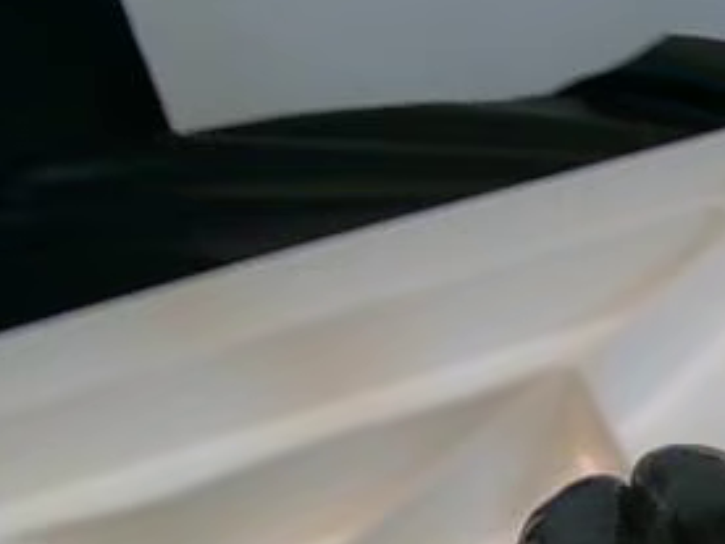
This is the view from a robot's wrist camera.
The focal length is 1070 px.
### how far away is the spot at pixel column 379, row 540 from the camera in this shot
25.4 cm.

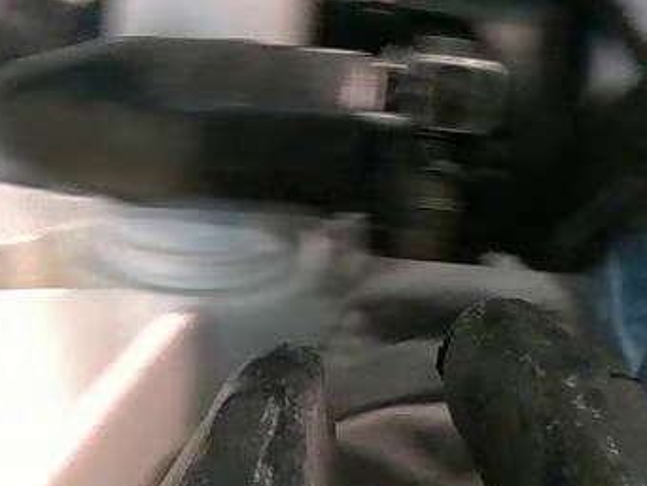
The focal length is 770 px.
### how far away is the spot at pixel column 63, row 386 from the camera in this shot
11.7 cm.

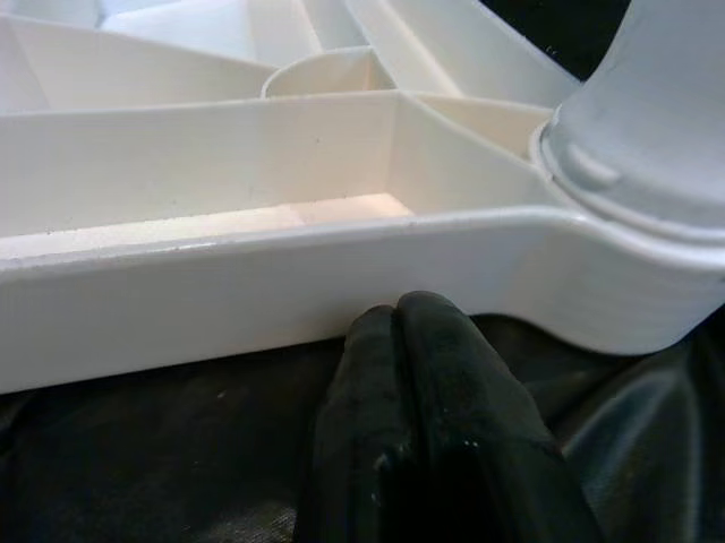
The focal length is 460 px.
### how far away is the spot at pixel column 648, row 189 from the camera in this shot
8.3 cm.

